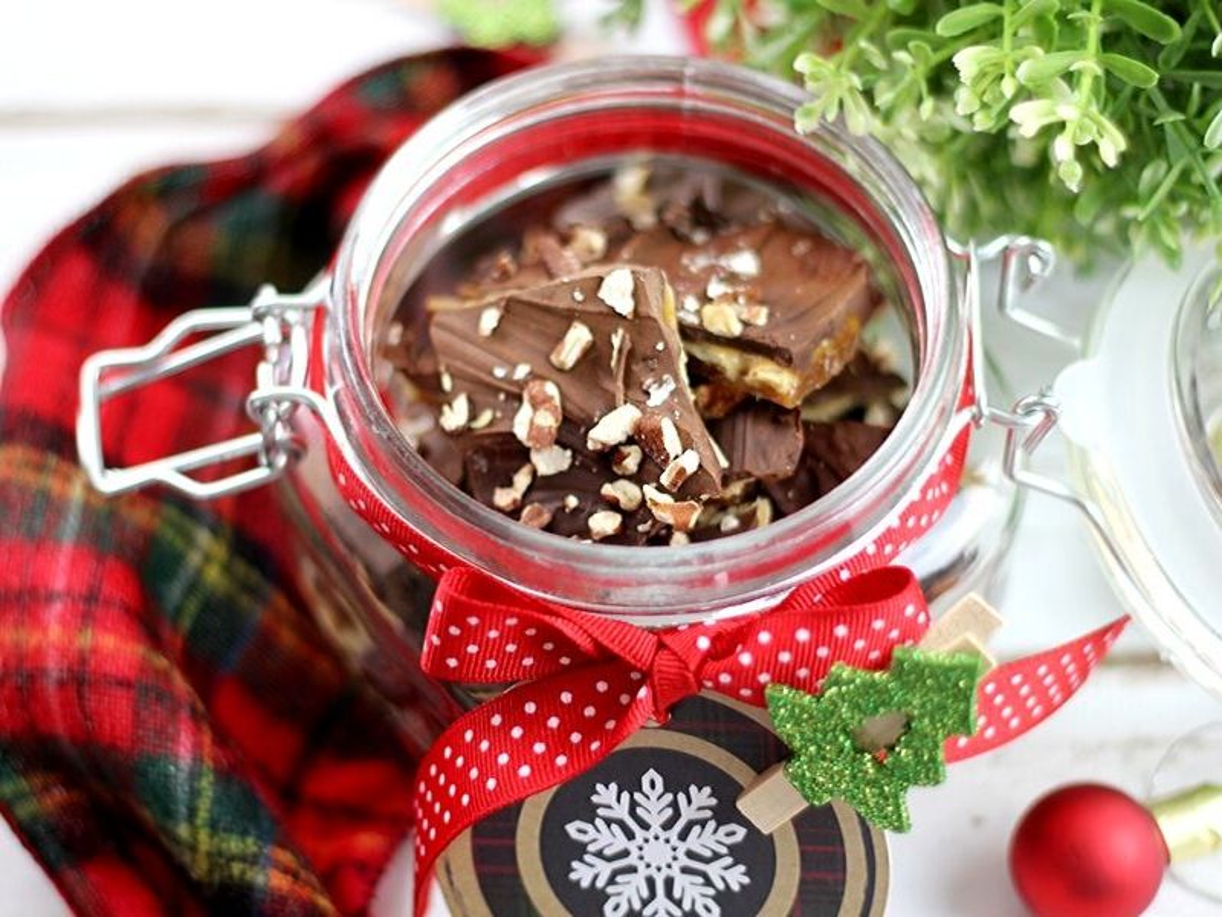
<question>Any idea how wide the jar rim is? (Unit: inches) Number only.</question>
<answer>3.7</answer>
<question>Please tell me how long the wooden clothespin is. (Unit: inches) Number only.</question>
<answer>1.9</answer>
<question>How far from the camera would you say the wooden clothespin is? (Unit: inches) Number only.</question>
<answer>13.9</answer>
